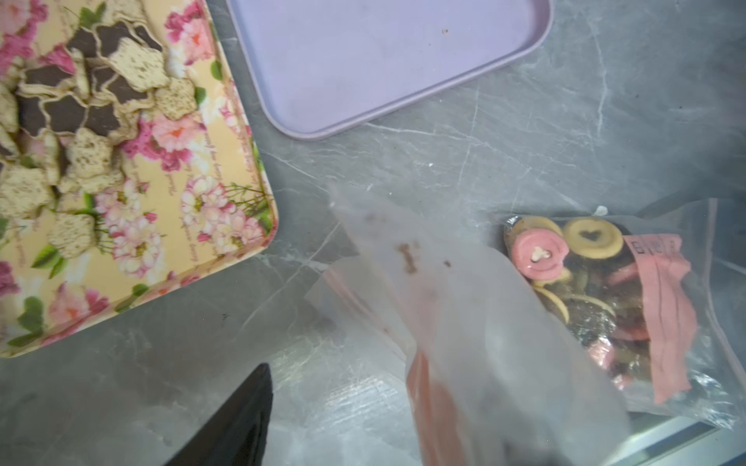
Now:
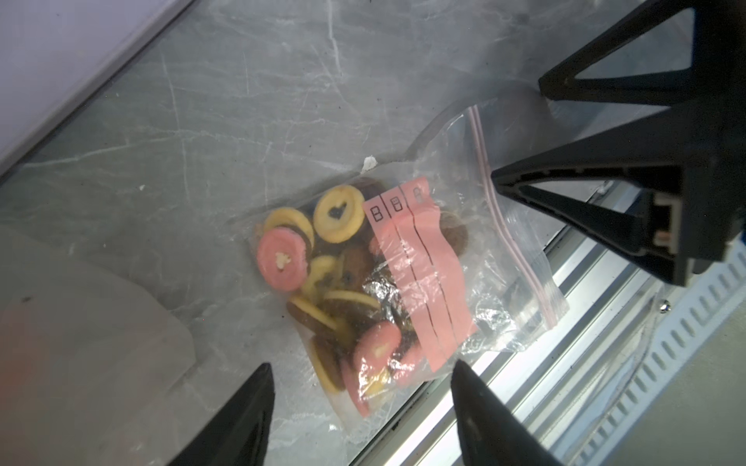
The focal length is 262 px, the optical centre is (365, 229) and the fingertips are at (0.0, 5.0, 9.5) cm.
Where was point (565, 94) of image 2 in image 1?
out of view
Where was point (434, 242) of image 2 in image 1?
[681, 290]
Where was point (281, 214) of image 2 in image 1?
[541, 220]
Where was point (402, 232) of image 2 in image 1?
[660, 270]
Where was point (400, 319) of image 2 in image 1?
[637, 342]
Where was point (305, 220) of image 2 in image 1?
[560, 232]
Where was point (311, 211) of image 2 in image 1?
[561, 227]
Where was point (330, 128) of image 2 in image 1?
[578, 174]
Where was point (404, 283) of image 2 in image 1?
[652, 311]
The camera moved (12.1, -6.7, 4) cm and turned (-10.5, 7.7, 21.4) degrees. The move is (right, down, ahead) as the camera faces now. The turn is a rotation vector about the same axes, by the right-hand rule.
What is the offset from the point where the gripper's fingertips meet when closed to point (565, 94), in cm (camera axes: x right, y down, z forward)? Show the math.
In image 1: out of view, so can't triangulate
Depth by eye ≈ 16.2 cm
Right of the camera ≈ 12.4 cm
Down from the camera ≈ -7.8 cm
From the fingertips = (right, down, depth) - fingertips = (12.4, -7.8, 16.2) - (0.0, 5.0, 9.5) = (12.4, -12.8, 6.7) cm
Would closing now pinch that exact spot? no
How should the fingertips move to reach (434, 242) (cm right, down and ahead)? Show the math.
In image 1: (681, 290)
Lens distortion: small
With the camera's turn undone = (681, 290) rotated by (10.5, -7.7, -21.4) degrees = (602, 139)
Disparity in x = 602 - 434 = 168 px
Pixels from centre = 602 - 365 = 237 px
Depth = (focal length · move right - pixels from centre · move ahead) / disparity = (262 · 12.1 - 237 · 4) / 168 = (3170.2 - 948) / 168 = 2222.2 / 168 = 13.2 cm
Right of the camera = (x - centre x) · depth / focal length = (434 - 365) · 13.2 / 262 = 3.5 cm
Down from the camera = (y - centre y) · depth / focal length = (242 - 229) · 13.2 / 262 = 0.7 cm
From the fingertips = (right, down, depth) - fingertips = (3.5, 0.7, 13.2) - (0.0, 5.0, 9.5) = (3.5, -4.3, 3.7) cm
Would closing now pinch that exact spot? no
